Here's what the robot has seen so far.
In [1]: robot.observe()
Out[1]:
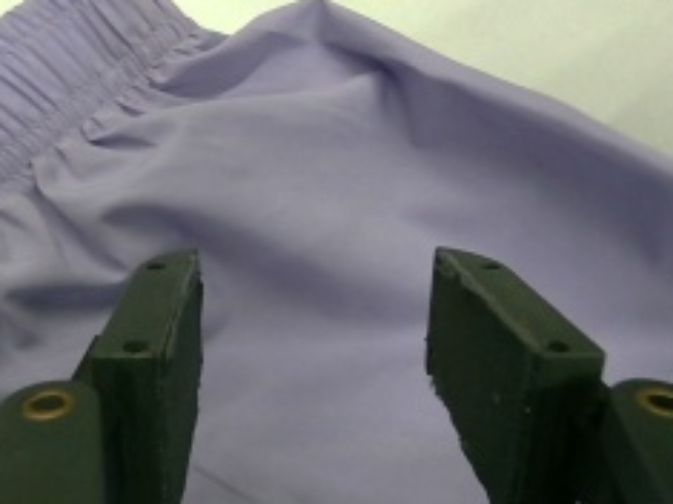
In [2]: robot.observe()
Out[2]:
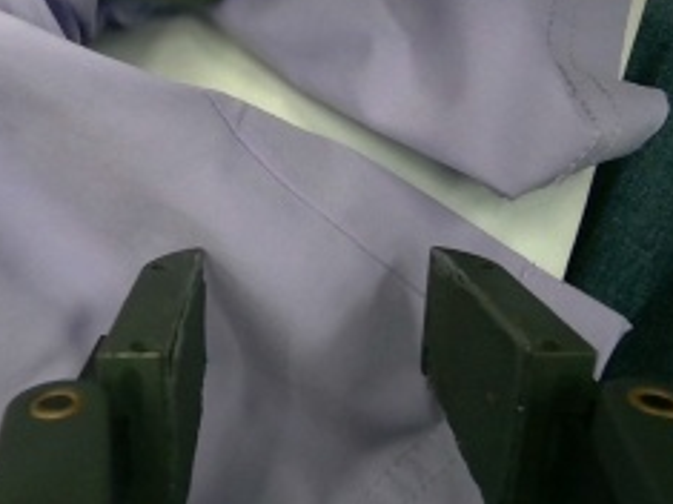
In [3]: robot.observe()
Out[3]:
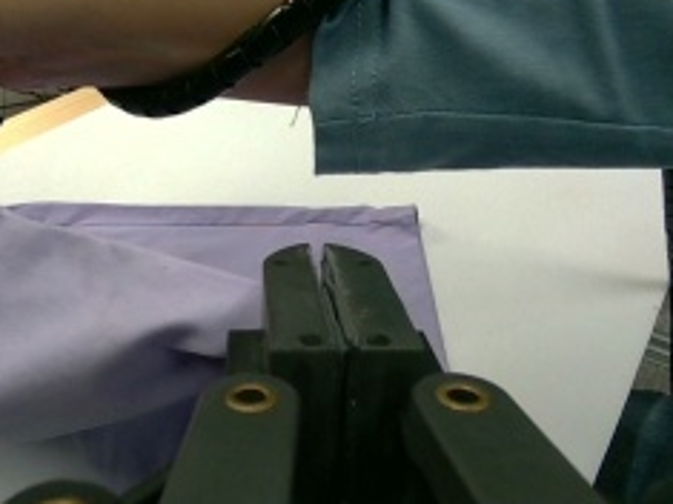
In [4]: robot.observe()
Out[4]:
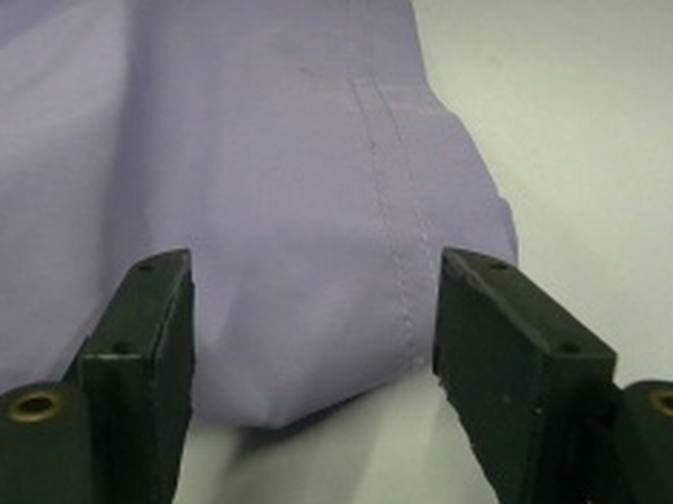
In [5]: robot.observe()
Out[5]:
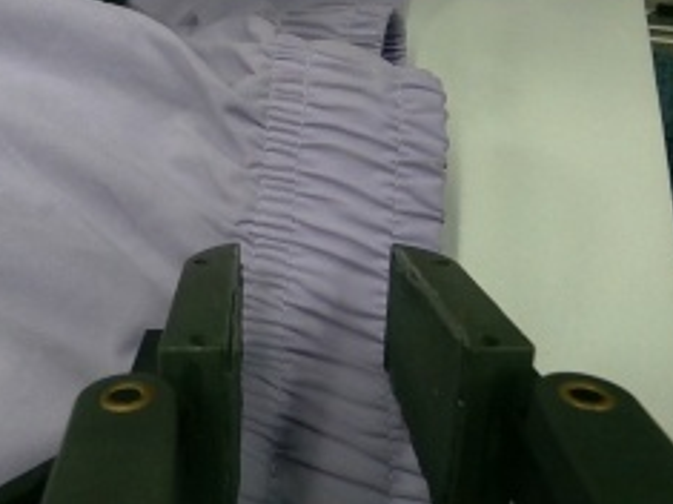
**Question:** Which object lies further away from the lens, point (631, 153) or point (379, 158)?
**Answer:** Point (631, 153)

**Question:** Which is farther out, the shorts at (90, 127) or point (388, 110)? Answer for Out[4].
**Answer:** Point (388, 110)

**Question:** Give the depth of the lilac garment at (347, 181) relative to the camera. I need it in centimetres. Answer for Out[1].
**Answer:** About 18.8cm

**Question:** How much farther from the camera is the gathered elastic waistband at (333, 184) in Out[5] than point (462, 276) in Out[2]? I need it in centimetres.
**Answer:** 4.3cm

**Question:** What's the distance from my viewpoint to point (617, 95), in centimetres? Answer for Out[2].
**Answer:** About 13.4cm

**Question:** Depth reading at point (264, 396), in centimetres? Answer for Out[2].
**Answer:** About 9.9cm

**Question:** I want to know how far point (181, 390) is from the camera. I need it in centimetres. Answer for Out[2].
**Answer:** About 7.3cm

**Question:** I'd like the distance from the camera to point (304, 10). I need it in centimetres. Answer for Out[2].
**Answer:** About 12.3cm

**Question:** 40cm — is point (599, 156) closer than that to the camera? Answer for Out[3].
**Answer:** Yes

